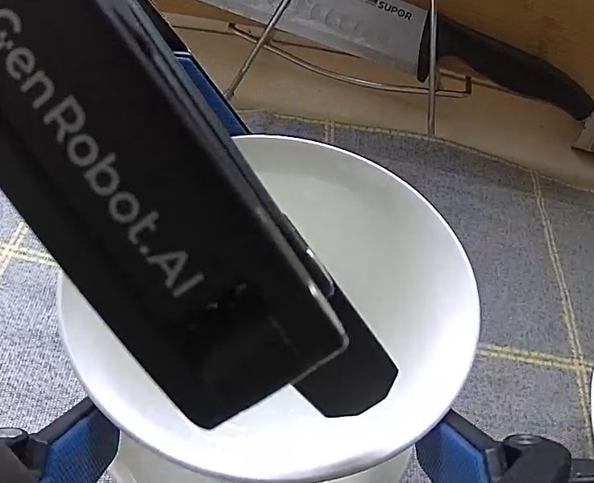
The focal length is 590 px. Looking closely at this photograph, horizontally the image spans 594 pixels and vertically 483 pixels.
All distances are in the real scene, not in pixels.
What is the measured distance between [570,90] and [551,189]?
2.82 inches

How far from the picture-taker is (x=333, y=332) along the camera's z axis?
63 millimetres

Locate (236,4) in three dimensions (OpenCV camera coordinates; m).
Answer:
(-0.038, -0.157, 0.374)

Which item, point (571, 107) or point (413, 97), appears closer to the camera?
point (571, 107)

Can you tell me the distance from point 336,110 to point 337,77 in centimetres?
2.9

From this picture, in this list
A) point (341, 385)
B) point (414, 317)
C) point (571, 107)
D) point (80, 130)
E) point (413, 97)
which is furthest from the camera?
point (413, 97)

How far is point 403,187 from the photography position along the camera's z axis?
0.17 m

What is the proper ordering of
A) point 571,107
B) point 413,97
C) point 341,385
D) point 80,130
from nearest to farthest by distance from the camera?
1. point 80,130
2. point 341,385
3. point 571,107
4. point 413,97

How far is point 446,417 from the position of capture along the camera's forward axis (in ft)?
0.41

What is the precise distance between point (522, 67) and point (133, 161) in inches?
14.25

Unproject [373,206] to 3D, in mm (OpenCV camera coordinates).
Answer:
(22, -10, 174)

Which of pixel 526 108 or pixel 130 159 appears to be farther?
pixel 526 108

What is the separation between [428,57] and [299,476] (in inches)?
12.79

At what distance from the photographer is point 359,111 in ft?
1.38

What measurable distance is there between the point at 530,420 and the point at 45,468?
22.9cm

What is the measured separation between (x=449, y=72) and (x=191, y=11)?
178mm

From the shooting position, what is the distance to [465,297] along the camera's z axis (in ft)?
0.48

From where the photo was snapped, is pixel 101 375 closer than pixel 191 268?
No

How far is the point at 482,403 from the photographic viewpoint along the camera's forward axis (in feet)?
0.87

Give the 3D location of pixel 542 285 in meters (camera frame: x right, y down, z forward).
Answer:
(0.142, 0.025, 0.327)

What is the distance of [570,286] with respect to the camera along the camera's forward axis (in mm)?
330

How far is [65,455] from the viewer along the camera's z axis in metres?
0.11

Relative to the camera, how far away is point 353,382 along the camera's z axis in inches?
4.26
